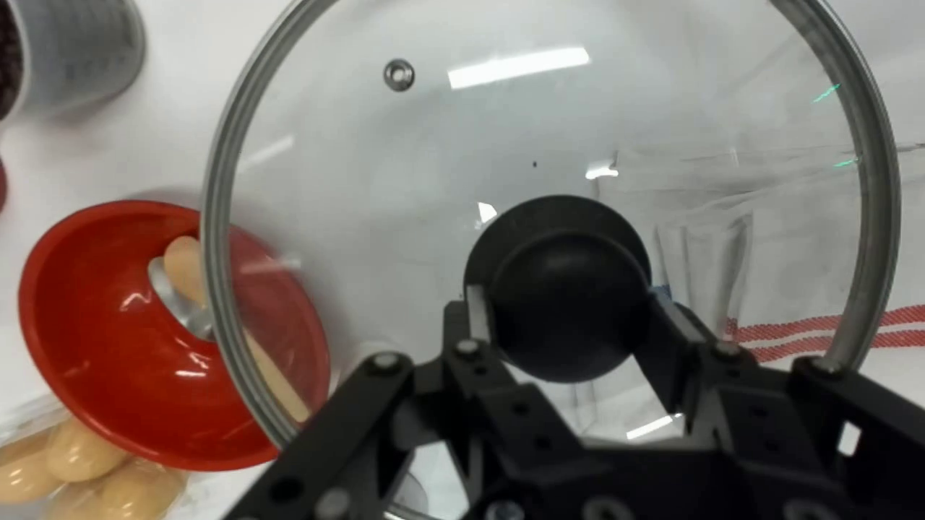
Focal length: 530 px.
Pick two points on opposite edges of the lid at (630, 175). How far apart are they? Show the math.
Physical size ≈ 25.5 cm
Opposite edges: (202, 235), (891, 139)
Size in pixels = √((891 - 202)² + (235 - 139)²) = 696 px
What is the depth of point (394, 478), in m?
0.115
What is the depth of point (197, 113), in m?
0.285
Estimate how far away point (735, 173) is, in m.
0.274
